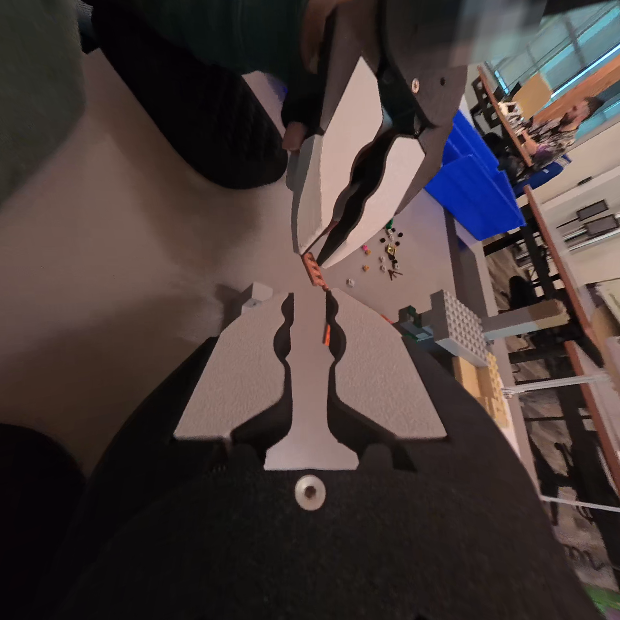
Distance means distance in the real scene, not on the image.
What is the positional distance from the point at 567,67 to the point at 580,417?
6.29 meters

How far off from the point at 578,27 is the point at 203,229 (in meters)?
7.37

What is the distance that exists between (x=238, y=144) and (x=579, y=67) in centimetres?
715.8

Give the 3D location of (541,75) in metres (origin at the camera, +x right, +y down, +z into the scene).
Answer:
(2.095, -2.124, 2.358)

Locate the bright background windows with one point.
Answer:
(570, 50)

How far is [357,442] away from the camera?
71 mm

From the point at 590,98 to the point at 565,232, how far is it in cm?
196.1

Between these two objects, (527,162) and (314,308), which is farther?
(527,162)

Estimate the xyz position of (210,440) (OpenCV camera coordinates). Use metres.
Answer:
(-0.024, 0.031, 0.062)

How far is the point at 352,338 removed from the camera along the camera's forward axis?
0.09 metres

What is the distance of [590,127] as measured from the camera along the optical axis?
4.20m

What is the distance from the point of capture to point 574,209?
4011mm

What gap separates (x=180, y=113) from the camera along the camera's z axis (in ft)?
0.71

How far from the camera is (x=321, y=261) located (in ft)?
0.49

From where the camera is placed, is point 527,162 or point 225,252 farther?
point 527,162

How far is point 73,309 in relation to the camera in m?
0.15

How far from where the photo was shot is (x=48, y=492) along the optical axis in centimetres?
11.1

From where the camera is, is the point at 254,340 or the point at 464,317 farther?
the point at 464,317
